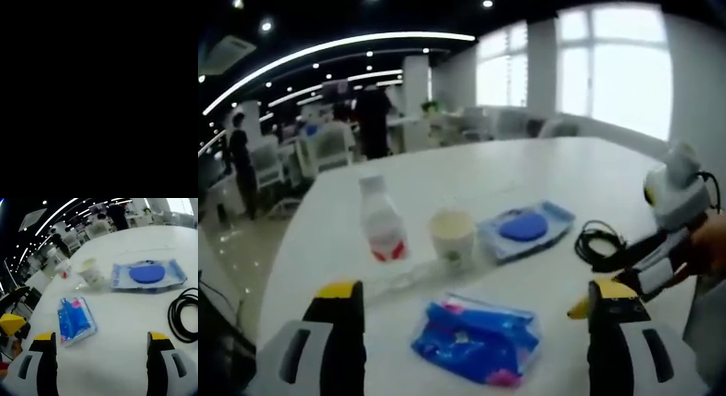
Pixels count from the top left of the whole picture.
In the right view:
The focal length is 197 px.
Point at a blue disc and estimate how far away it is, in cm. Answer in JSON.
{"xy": [526, 228], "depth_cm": 37.7}
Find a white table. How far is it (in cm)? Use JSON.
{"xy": [540, 289], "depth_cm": 26.0}
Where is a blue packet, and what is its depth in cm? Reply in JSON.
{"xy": [476, 339], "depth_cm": 17.8}
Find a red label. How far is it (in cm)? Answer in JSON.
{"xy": [388, 251], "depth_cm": 22.2}
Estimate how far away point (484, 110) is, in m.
2.79
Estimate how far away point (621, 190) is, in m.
0.56
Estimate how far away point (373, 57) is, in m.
3.93
